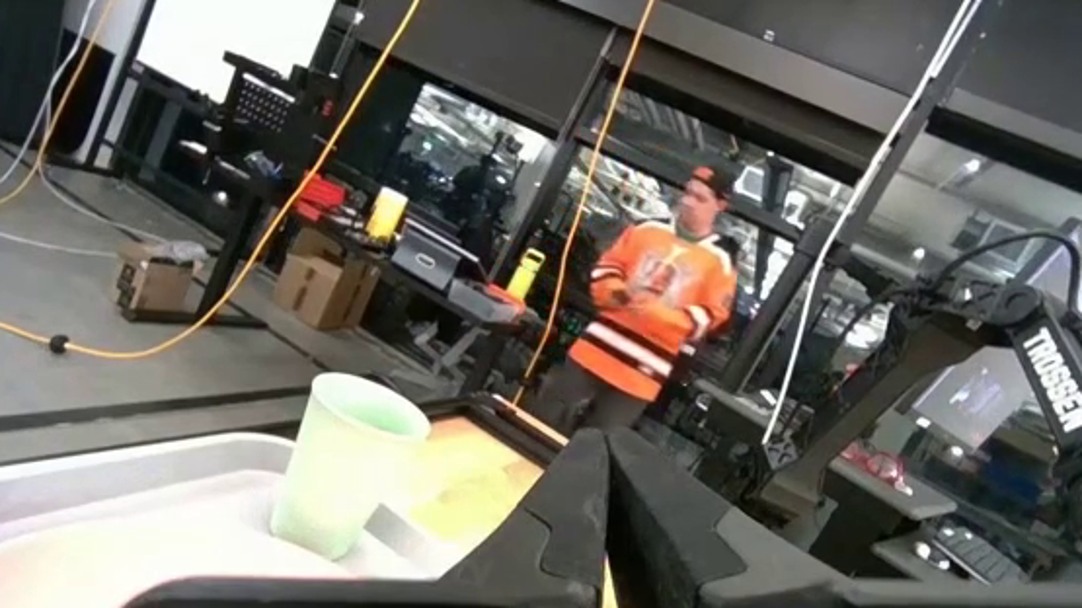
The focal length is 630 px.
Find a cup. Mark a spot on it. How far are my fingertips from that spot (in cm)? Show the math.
Where the fingertips would meet: pixel (598, 461), depth ≈ 11.0 cm
Cup: pixel (349, 462), depth ≈ 39.3 cm
Forward = object depth - fingertip depth = 39.3 - 11.0 = 28.3 cm
Right of the fingertips ≈ -12.9 cm
Down from the fingertips ≈ 5.1 cm
Straight-line distance = sqrt(forward^2 + right^2 + down^2) = sqrt(28.3^2 + (-12.9)^2 + 5.1^2) = 31.5 cm
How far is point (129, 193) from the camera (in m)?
3.609
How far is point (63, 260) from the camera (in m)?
2.563
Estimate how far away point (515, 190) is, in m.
3.483
